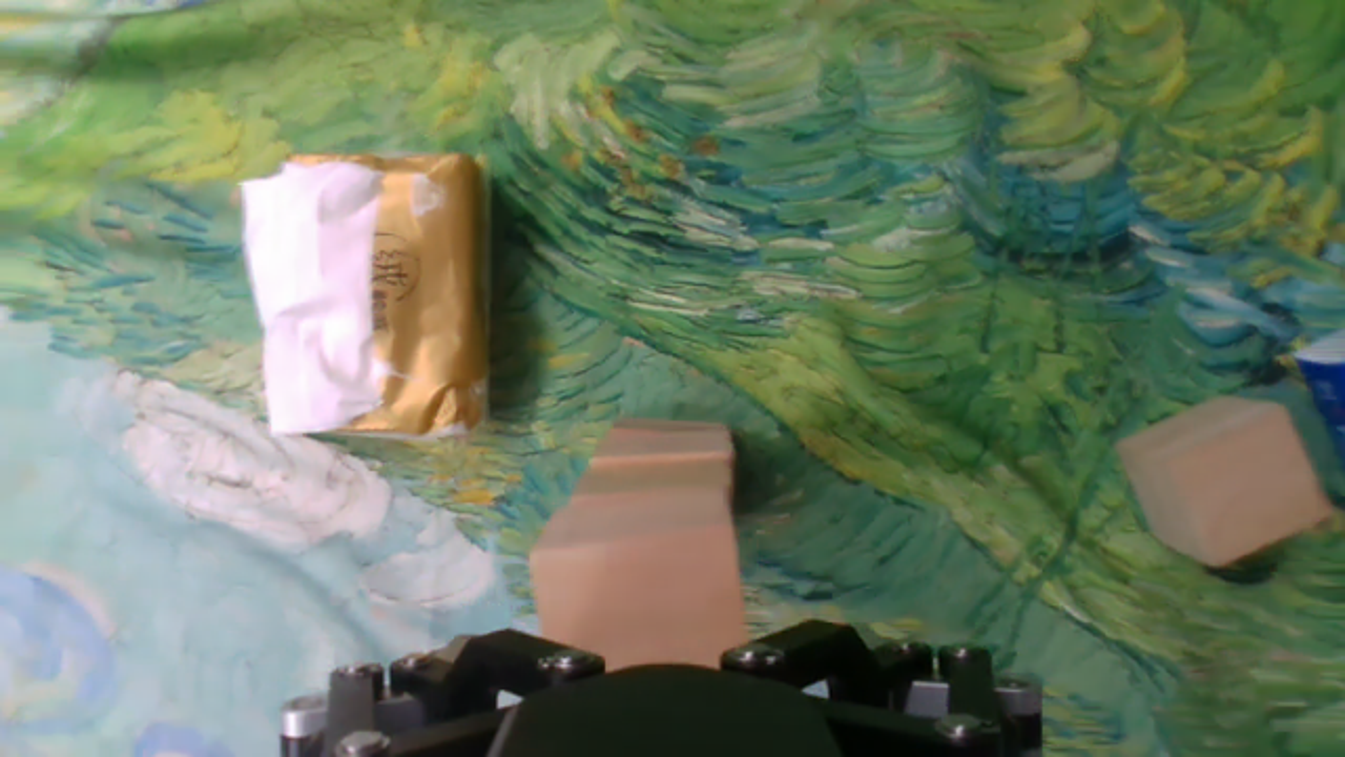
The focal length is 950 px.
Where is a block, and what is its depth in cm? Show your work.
Location: (1215, 463)
Edge pixels: (1192, 410), (1256, 552)
Apparent size = √((1256 - 1192)² + (552 - 410)²) = 156 px
Physical size ≈ 7.5 cm
Depth = focal length · physical size / apparent size = 950 · 7.5 / 156 = 45.7 cm
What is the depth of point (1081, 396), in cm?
50.5
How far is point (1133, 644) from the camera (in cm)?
51.2
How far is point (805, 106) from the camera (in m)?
0.500
